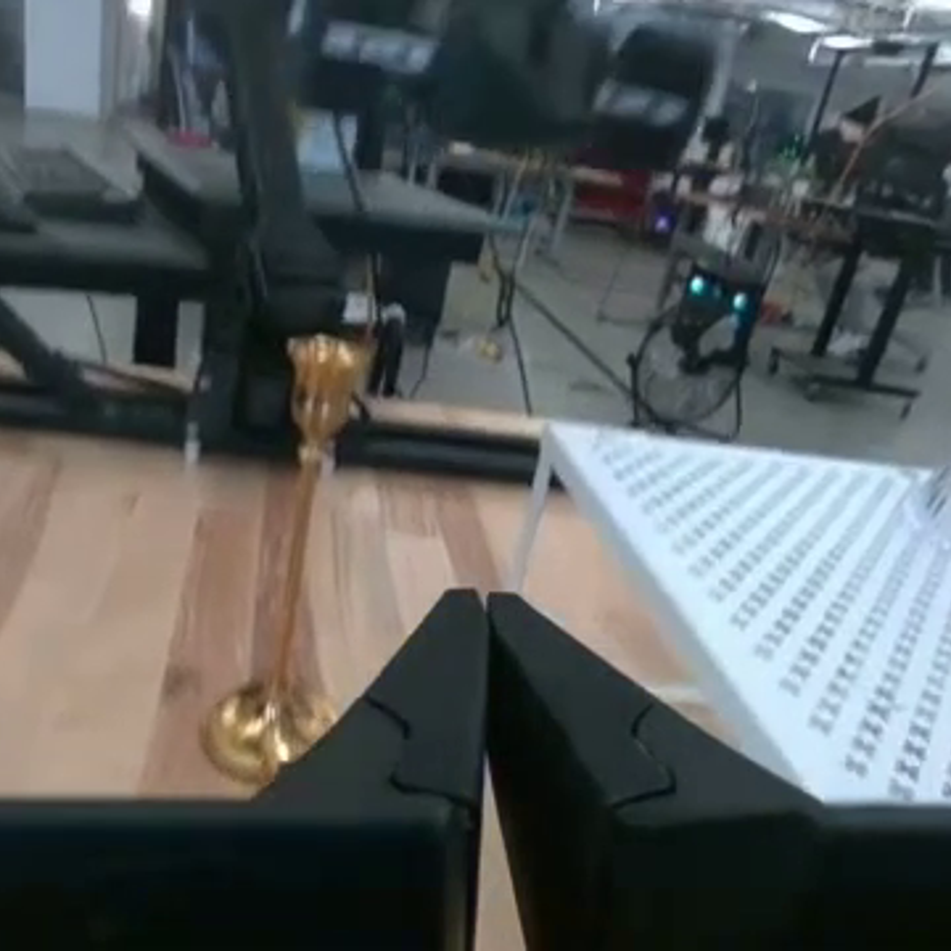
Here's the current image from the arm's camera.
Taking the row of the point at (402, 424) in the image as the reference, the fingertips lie below it.
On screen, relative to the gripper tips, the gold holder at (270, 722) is lower.
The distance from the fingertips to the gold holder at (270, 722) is 0.31 metres.
